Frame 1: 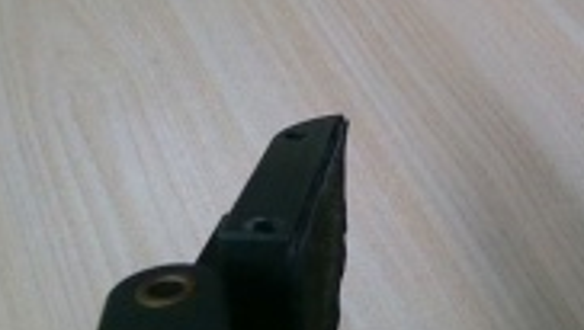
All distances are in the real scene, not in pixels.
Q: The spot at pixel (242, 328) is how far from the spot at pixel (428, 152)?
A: About 9.8 cm
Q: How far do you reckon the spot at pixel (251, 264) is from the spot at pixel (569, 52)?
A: About 11.5 cm
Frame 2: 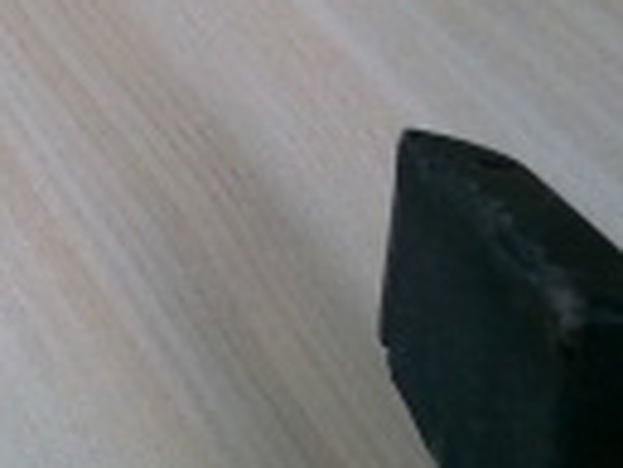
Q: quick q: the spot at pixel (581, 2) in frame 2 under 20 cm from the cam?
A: Yes
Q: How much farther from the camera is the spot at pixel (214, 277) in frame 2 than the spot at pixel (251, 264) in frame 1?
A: 9.0 cm
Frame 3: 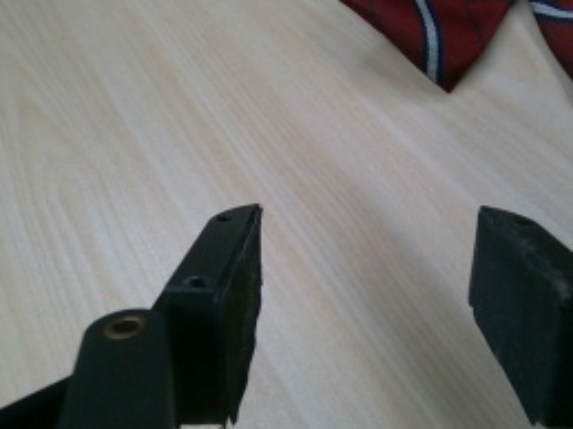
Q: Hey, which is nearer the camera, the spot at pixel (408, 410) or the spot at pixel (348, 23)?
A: The spot at pixel (408, 410)
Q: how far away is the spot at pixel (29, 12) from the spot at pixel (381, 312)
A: About 23.2 cm
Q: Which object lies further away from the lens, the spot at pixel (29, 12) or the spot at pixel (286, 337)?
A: The spot at pixel (29, 12)
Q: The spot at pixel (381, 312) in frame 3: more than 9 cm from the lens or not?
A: Yes
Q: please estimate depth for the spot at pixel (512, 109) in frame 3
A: About 16.2 cm
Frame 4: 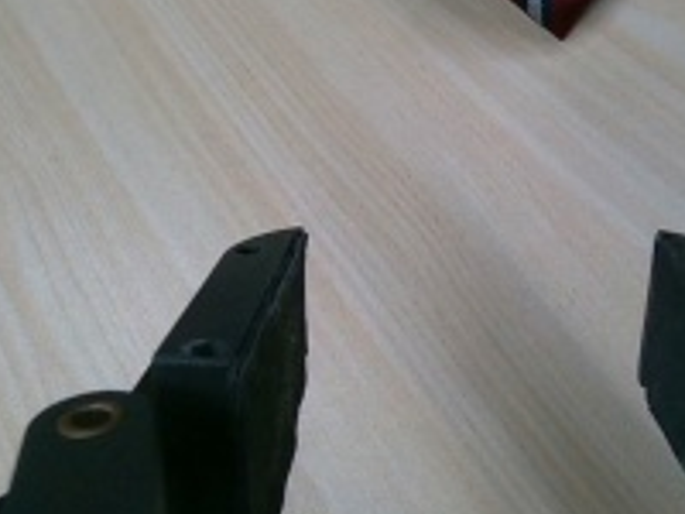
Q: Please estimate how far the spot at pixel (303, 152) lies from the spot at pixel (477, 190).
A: About 4.5 cm
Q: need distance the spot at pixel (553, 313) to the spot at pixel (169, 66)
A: About 12.1 cm
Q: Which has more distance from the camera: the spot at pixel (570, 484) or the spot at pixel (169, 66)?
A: The spot at pixel (169, 66)
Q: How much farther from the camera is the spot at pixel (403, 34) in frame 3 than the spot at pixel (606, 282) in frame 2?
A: 8.4 cm
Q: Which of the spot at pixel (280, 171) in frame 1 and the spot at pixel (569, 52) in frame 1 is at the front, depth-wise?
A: The spot at pixel (280, 171) in frame 1
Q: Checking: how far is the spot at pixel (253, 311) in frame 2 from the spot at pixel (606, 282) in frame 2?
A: About 8.8 cm
